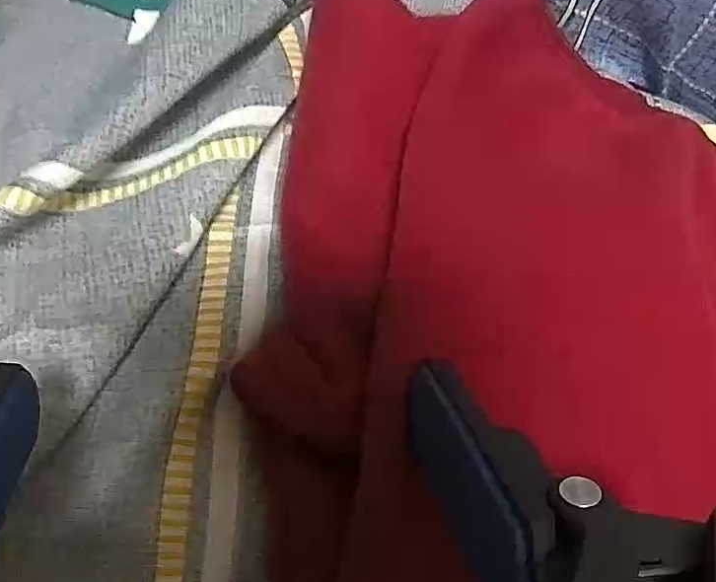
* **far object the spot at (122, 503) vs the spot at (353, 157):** The spot at (353, 157).
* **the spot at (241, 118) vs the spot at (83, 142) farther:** The spot at (241, 118).
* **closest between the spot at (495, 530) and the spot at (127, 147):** The spot at (495, 530).
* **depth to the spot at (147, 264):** 14.5 cm.
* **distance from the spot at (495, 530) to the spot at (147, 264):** 10.4 cm.
